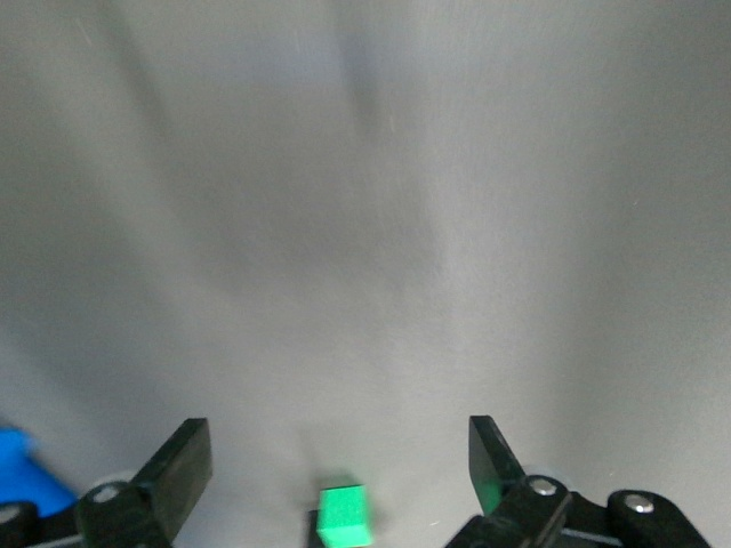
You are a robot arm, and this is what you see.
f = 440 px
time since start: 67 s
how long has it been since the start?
67 s
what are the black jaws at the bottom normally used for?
gripping and picking things up
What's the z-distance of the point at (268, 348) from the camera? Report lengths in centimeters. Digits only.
29.5
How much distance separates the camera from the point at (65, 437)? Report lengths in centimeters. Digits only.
34.8
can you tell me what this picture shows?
a close view of a shiny grey surface with two black gripper fingers, a small bright green block between them and something blue at the left edge.
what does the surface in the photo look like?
smooth, shiny grey, like metal
